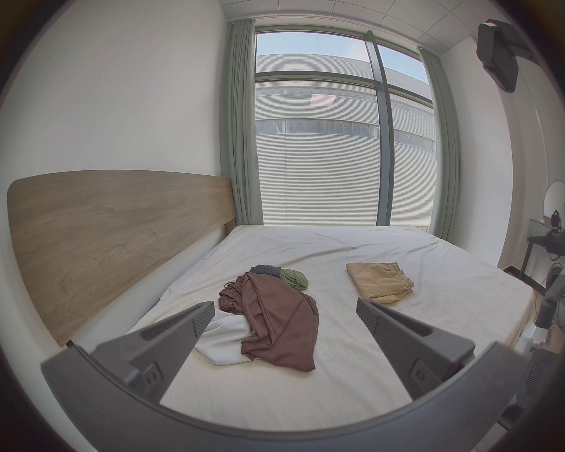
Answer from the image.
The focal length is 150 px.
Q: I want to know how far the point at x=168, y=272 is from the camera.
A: 596 millimetres
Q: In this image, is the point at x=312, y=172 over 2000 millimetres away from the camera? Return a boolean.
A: False
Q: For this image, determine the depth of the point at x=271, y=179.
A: 1517 millimetres
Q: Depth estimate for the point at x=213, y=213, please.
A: 1041 millimetres
